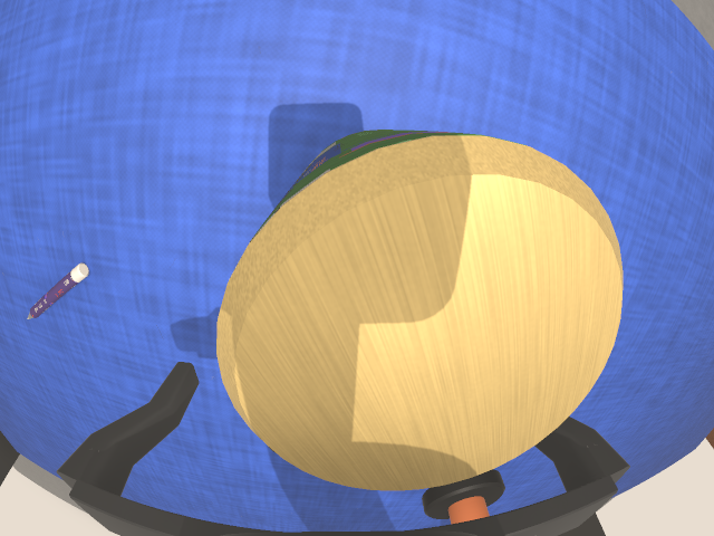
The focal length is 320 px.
point <234, 35> distance to camera: 10.6 centimetres
the can at pixel <420, 308> or the pen at pixel <59, 289> farther away: the pen
point-to-point distance the pen at pixel <59, 289>–the can at pixel <420, 308>: 22.5 centimetres
measured distance point <213, 284> to point <672, 194>: 31.2 centimetres
sensor-to-point <179, 305> distance: 16.0 centimetres
distance camera to point <30, 212>: 12.7 centimetres
further back: point <417, 106> or point <672, 194>: point <672, 194>
viewer distance to point <165, 267>: 15.0 centimetres
